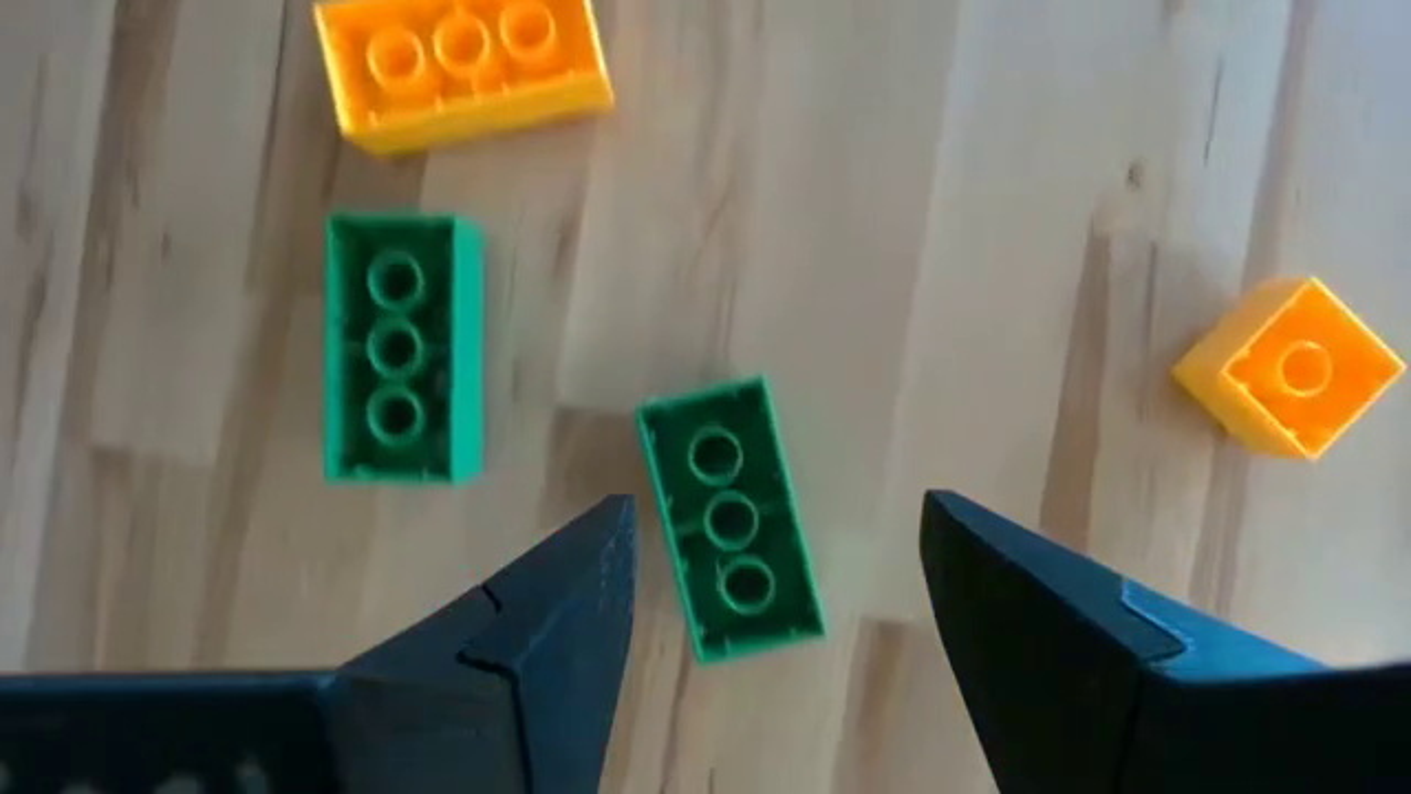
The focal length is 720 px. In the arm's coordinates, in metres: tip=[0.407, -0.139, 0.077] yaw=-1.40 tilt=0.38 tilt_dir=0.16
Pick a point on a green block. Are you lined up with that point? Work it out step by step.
Green block: pixel (713, 444)
Going straight down, the gripper lands at: (760, 482)
Offset right in the picture ≈ -0.012 m
Offset up in the picture ≈ 0.009 m
Picture right, in the arm's axes = (cos(yaw), sin(yaw)) = (cos(-1.40), sin(-1.40)) = (0.170, -0.985)
Picture up, in the arm's axes = (-sin(yaw), cos(yaw)) = (0.985, 0.170)
Move = offset right × picture right + offset up × picture up = -0.012 × (0.170, -0.985) + 0.009 × (0.985, 0.170) = (0.007, 0.013) m
New position = tip + move = (0.407, -0.139) + (0.007, 0.013) = (0.414, -0.126) m
Length of the move = √(0.007² + 0.013²) = 0.015 m
Lined up (within 0.02 m)? 0.015 < 0.02, so yes
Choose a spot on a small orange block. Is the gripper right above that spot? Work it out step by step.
Small orange block: pixel (1290, 367)
Going straight down, the gripper lands at: (760, 482)
Offset right in the picture ≈ 0.128 m
Offset up in the picture ≈ 0.028 m
Picture right, in the arm's axes = (cos(yaw), sin(yaw)) = (cos(-1.40), sin(-1.40)) = (0.170, -0.985)
Picture up, in the arm's axes = (-sin(yaw), cos(yaw)) = (0.985, 0.170)
Move = offset right × picture right + offset up × picture up = 0.128 × (0.170, -0.985) + 0.028 × (0.985, 0.170) = (0.049, -0.121) m
New position = tip + move = (0.407, -0.139) + (0.049, -0.121) = (0.456, -0.260) m
Length of the move = √(0.049² + (-0.121)²) = 0.131 m
Lined up (within 0.02 m)? 0.131 ≥ 0.02, so no
